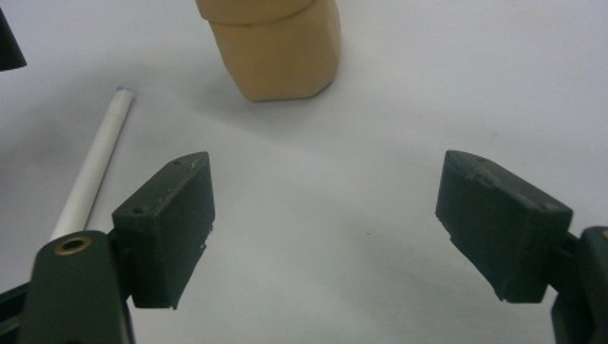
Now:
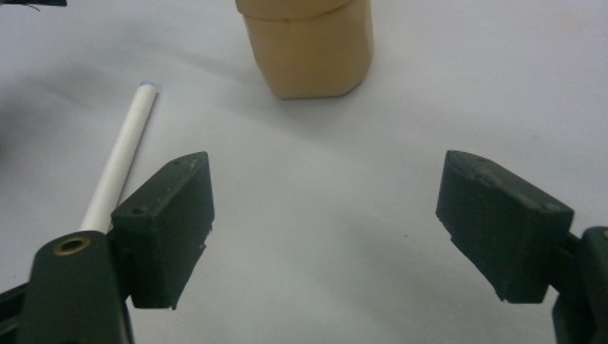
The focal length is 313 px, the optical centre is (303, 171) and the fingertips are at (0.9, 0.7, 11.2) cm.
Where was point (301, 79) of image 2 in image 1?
[269, 82]
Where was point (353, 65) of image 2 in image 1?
[319, 66]
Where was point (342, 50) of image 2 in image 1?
[306, 53]
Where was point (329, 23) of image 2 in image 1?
[289, 27]
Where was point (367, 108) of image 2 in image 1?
[337, 108]
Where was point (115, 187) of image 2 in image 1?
[89, 192]
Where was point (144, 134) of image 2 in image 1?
[119, 140]
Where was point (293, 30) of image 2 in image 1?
[255, 35]
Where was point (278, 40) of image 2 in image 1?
[242, 45]
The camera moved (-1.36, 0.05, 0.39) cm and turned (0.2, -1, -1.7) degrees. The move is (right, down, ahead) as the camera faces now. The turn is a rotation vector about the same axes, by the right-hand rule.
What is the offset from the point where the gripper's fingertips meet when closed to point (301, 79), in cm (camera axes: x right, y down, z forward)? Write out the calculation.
In image 1: (269, 82)
Lens distortion: small
Corrected for the turn = (269, 82) rotated by (-0.2, 1, 1.7) degrees = (277, 82)
Shift in x = 277 - 301 = -24 px
Pixels from centre = 277 - 303 = -26 px
Depth = (focal length × move right - pixels from centre × move ahead) / shift = (313 × (-1.36) - (-26) × 0.39) / (-24) = (-425.68 - (-10.14)) / (-24) = -415.54 / (-24) = 17.3 cm
Right of the camera = (x - centre x) × depth / focal length = (301 - 303) × 17.3 / 313 = -0.1 cm
Down from the camera = (y - centre y) × depth / focal length = (79 - 171) × 17.3 / 313 = -5.1 cm
From the fingertips = (right, down, depth) - fingertips = (-0.1, -5.1, 17.3) - (0.9, 0.7, 11.2) = (-1.0, -5.8, 6.1) cm
Between the fingers? no
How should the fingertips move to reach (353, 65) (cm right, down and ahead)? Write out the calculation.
In image 1: (319, 66)
Lens distortion: small
Corrected for the turn = (319, 66) rotated by (-0.2, 1, 1.7) degrees = (328, 68)
Shift in x = 328 - 353 = -25 px
Pixels from centre = 328 - 303 = 25 px
Depth = (focal length × move right - pixels from centre × move ahead) / shift = (313 × (-1.36) - 25 × 0.39) / (-25) = (-425.68 - 9.75) / (-25) = -435.43 / (-25) = 17.4 cm
Right of the camera = (x - centre x) × depth / focal length = (353 - 303) × 17.4 / 313 = 2.8 cm
Down from the camera = (y - centre y) × depth / focal length = (65 - 171) × 17.4 / 313 = -5.9 cm
From the fingertips = (right, down, depth) - fingertips = (2.8, -5.9, 17.4) - (0.9, 0.7, 11.2) = (1.9, -6.6, 6.2) cm
Between the fingers? no
